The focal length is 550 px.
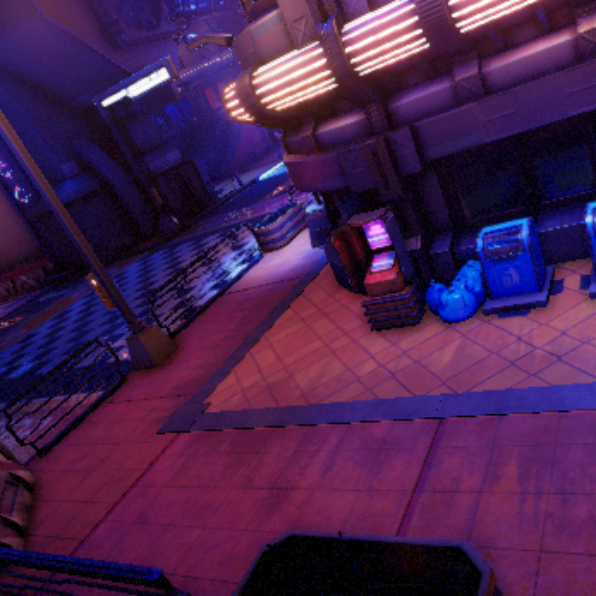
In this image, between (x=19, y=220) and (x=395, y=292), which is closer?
(x=395, y=292)

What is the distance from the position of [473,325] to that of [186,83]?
176ft

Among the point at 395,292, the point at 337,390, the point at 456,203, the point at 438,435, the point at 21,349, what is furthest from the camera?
the point at 21,349

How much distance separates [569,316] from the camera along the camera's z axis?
7.67 meters

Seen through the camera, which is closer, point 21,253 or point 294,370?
point 294,370

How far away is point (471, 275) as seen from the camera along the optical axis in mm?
9112

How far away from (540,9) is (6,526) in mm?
10901

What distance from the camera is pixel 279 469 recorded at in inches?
296

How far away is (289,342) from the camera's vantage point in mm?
11267

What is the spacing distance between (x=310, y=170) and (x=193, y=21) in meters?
50.0

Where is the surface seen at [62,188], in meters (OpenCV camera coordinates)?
(-12.14, -5.53, 31.42)

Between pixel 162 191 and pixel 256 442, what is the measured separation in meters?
26.2

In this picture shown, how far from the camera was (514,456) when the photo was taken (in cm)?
575

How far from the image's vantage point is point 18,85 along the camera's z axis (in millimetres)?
30283

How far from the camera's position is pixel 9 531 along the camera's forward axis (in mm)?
8617

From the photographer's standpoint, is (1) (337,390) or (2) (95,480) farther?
(2) (95,480)

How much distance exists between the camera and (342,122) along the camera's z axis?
1032 cm

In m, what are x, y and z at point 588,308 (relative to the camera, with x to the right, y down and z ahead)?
(4.28, 0.17, 7.65)

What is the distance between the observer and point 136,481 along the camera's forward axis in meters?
8.97

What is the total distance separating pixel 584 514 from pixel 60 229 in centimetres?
3278

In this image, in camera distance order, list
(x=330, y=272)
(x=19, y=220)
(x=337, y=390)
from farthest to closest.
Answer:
(x=19, y=220) → (x=330, y=272) → (x=337, y=390)

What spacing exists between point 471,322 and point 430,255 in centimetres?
188

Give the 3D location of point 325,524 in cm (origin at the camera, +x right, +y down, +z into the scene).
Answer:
(34, 266, 614)
